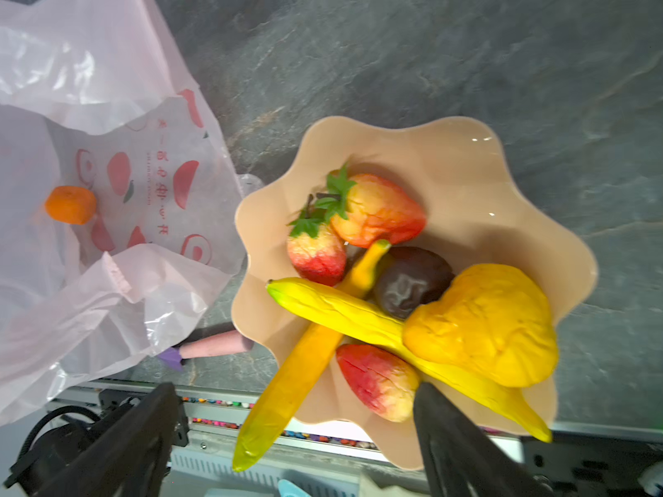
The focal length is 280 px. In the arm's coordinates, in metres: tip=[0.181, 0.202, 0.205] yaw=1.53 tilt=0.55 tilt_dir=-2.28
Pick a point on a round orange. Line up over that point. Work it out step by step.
Round orange: pixel (71, 203)
Going straight down, the gripper lands at: (371, 277)
Offset right in the image ≈ -0.408 m
Offset up in the image ≈ 0.057 m
Image right, in the arm's axes = (cos(yaw), sin(yaw)) = (cos(1.53), sin(1.53)) = (0.041, 0.999)
Image up, in the arm's axes = (-sin(yaw), cos(yaw)) = (-0.999, 0.041)
Move = offset right · image right + offset up · image up = -0.408 · (0.041, 0.999) + 0.057 · (-0.999, 0.041) = (-0.074, -0.405) m
Goal = tip + move = (0.181, 0.202) + (-0.074, -0.405) = (0.107, -0.203) m
Distance to move = √((-0.074)² + (-0.405)²) = 0.412 m
Lined up before the move (within 0.02 m)? 0.412 ≥ 0.02, so no
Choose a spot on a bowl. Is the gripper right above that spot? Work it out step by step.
Bowl: pixel (473, 172)
Going straight down, the gripper lands at: (371, 277)
Offset right in the image ≈ 0.067 m
Offset up in the image ≈ 0.078 m
Image right, in the arm's axes = (cos(yaw), sin(yaw)) = (cos(1.53), sin(1.53)) = (0.041, 0.999)
Image up, in the arm's axes = (-sin(yaw), cos(yaw)) = (-0.999, 0.041)
Move = offset right · image right + offset up · image up = 0.067 · (0.041, 0.999) + 0.078 · (-0.999, 0.041) = (-0.075, 0.070) m
Goal = tip + move = (0.181, 0.202) + (-0.075, 0.070) = (0.106, 0.272) m
Distance to move = √((-0.075)² + 0.070²) = 0.103 m
Lined up (within 0.02 m)? 0.103 ≥ 0.02, so no
